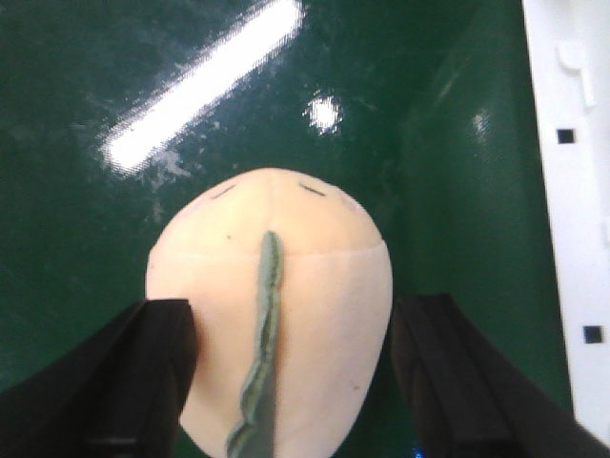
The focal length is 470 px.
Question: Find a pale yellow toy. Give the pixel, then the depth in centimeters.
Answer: (315, 259), 12.2 cm

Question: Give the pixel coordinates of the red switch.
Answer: This photo doesn't show any red switch.

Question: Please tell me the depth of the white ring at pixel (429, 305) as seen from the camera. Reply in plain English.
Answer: I don't see any white ring in this image.

